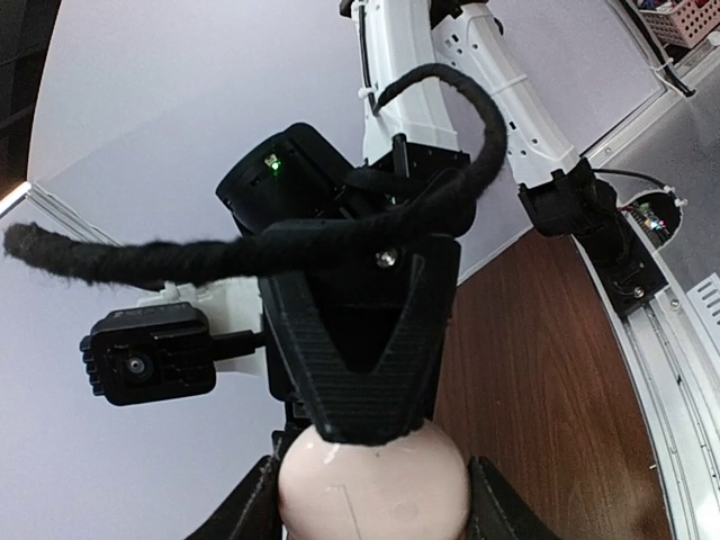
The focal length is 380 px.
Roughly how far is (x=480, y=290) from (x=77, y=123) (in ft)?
2.867

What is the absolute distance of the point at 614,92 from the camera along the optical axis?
18.03 inches

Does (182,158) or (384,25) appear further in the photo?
(182,158)

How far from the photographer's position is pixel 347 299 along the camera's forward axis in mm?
114

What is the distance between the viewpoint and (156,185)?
2.226ft

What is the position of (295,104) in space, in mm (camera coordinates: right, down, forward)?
(-119, -283, 551)

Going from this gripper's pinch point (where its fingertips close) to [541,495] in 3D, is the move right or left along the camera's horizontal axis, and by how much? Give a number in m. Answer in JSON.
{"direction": "right", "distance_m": 0.175}

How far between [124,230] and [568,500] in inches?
38.43

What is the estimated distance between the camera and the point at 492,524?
0.224ft

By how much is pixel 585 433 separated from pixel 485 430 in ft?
0.465

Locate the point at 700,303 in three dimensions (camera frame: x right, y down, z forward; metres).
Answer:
(0.324, 0.021, 0.273)

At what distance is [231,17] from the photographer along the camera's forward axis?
456mm

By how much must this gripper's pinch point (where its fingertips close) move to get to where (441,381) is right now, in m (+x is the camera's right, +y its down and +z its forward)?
(0.109, 0.101, 0.470)

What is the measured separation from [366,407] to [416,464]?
0.024 meters

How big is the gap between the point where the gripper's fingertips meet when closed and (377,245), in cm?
6.8

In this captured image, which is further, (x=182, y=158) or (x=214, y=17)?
(x=182, y=158)

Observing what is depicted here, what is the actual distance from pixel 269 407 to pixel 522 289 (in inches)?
25.34

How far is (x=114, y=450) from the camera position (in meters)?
0.575

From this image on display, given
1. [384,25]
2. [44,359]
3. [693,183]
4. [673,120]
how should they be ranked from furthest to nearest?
[44,359] > [673,120] > [693,183] > [384,25]

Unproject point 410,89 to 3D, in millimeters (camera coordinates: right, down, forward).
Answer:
(29, -137, 246)

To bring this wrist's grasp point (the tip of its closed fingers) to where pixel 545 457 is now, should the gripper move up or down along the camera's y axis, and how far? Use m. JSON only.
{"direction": "down", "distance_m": 0.134}

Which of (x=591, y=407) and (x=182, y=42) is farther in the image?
(x=182, y=42)

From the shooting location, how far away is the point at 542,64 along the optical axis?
18.04 inches

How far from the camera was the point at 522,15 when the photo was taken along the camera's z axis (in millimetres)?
412

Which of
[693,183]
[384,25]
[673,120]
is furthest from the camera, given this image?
[673,120]

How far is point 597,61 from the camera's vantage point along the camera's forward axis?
43.2 cm

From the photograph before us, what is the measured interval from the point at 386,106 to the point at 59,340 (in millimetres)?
806
